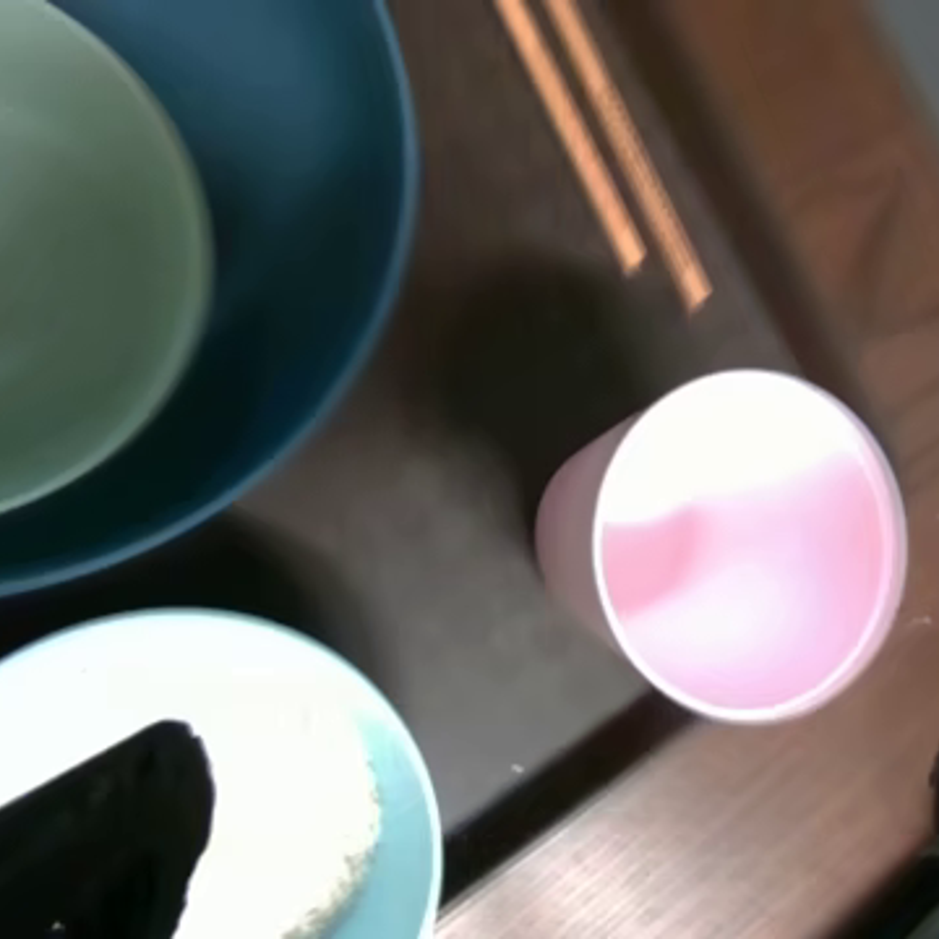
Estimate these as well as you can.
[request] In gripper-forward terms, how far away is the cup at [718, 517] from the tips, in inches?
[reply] 6.1 inches
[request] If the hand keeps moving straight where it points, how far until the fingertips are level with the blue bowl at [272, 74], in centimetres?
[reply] 17.1 centimetres
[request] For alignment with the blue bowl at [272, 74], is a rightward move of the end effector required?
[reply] No
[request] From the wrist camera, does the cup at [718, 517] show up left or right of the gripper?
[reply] Right
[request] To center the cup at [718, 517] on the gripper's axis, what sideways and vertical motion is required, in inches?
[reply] 1.8 inches to the right, 2.1 inches down
